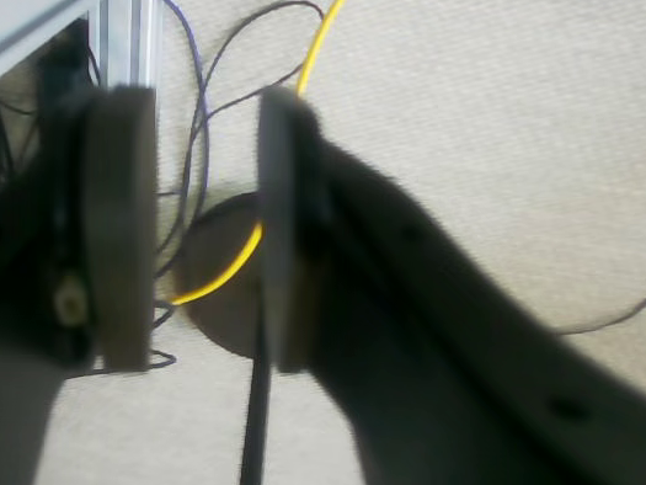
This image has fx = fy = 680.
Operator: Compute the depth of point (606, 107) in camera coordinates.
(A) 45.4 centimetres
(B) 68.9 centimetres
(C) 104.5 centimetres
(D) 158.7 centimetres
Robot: B
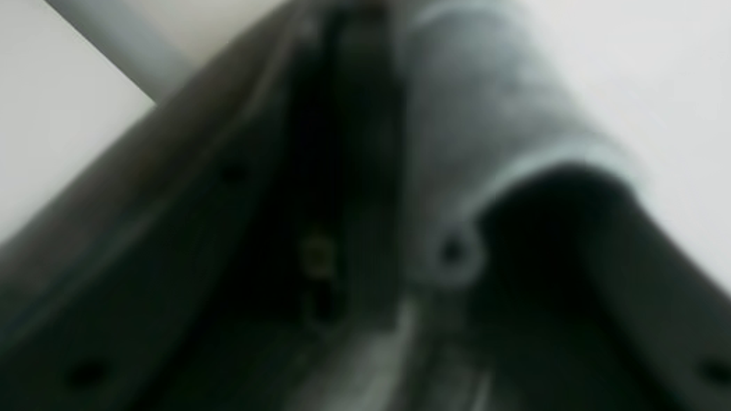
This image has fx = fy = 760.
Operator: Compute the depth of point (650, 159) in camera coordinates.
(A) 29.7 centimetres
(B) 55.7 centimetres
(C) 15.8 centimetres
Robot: B
